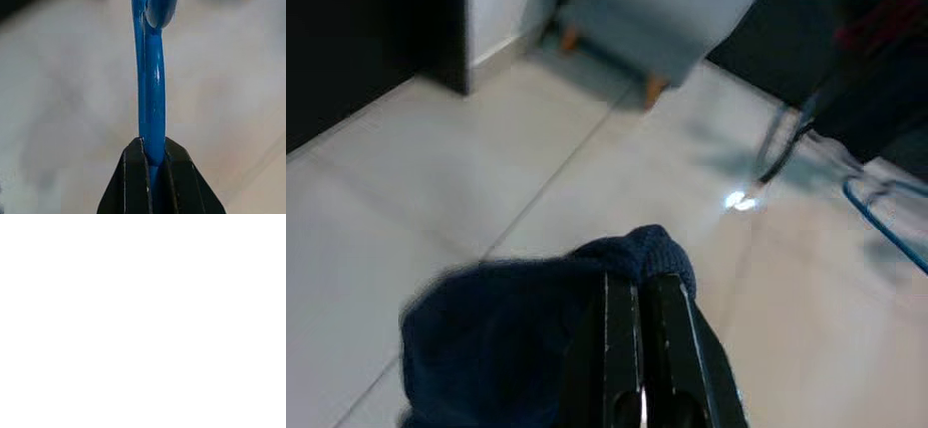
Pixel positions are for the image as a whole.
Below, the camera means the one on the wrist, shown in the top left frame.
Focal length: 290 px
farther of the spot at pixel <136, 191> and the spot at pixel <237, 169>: spot at pixel <237, 169>
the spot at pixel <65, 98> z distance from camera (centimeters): 87.6
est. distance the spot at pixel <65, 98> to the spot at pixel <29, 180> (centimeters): 26.3
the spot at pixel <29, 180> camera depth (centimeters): 79.1
